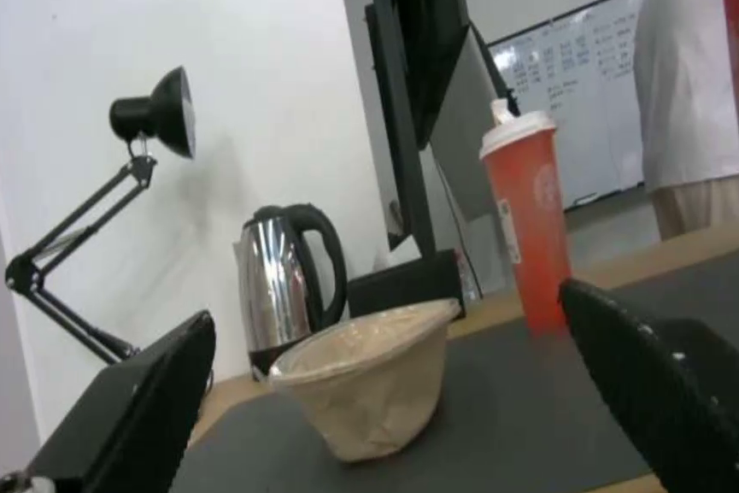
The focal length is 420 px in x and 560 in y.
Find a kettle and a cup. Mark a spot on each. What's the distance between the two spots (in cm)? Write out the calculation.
Kettle: at (280, 295), depth: about 75.3 cm
Cup: at (517, 154), depth: about 46.2 cm
Difference in the image plane: about 33.8 cm
Depth difference = 75.3 - 46.2 = 29.1 cm
Total distance = sqrt(difference in the image plane^2 + depth difference^2) = sqrt(33.8^2 + 29.1^2) = 44.6 cm
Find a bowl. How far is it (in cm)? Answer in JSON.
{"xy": [363, 378], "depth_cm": 27.2}
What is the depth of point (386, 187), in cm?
290.0
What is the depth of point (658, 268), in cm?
63.1
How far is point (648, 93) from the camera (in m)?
1.242
